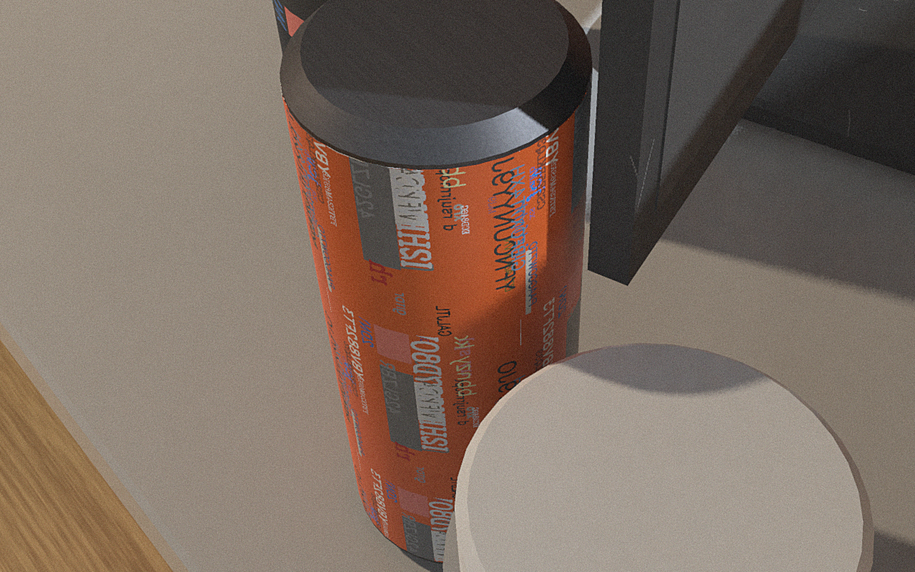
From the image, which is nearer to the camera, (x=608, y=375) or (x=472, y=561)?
(x=472, y=561)

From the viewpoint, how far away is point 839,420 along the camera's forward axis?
30.8 cm

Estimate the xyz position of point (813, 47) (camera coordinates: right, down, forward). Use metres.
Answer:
(0.117, -0.078, 0.394)

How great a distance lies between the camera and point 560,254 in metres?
0.22

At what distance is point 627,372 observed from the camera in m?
0.20

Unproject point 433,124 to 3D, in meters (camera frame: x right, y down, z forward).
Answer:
(-0.004, -0.025, 0.187)

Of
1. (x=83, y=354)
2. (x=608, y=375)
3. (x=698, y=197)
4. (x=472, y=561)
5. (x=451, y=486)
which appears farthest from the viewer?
(x=698, y=197)

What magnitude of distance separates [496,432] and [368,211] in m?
0.04

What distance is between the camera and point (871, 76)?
1.256ft

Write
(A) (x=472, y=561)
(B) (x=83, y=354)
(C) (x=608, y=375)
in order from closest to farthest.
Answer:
(A) (x=472, y=561) < (C) (x=608, y=375) < (B) (x=83, y=354)

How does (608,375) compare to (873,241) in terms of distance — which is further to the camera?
(873,241)

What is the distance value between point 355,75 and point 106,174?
0.21m

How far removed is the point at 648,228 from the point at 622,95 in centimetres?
3.4

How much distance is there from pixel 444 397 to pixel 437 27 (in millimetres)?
71

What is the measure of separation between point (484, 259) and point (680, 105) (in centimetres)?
4.1

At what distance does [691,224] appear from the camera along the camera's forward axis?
35.7cm

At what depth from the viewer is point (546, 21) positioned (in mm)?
203

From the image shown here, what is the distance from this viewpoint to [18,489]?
1.37 metres

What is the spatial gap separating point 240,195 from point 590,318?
0.12 m

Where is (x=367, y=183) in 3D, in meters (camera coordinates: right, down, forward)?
(-0.014, -0.016, 0.193)

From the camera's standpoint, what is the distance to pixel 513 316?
8.58 inches

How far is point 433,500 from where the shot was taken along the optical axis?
10.25 inches
